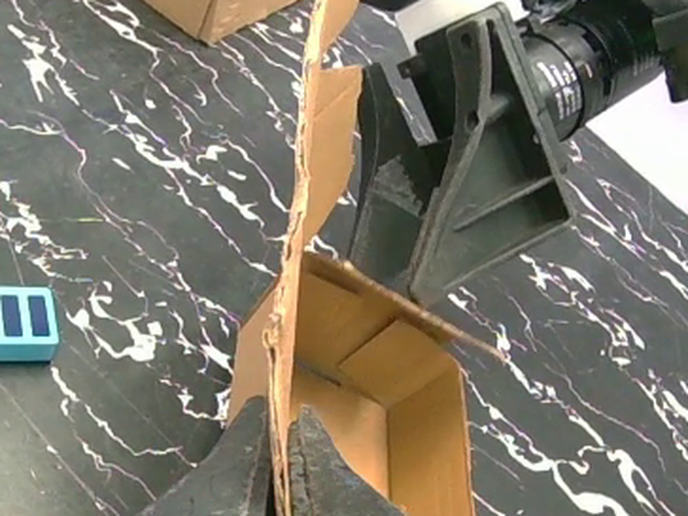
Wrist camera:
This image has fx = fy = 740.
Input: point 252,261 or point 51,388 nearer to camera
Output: Pretty sure it's point 51,388.
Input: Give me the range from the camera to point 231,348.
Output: 35.4 centimetres.
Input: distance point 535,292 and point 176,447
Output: Around 28.8 centimetres, point to point.
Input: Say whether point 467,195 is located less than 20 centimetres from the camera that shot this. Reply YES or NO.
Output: NO.
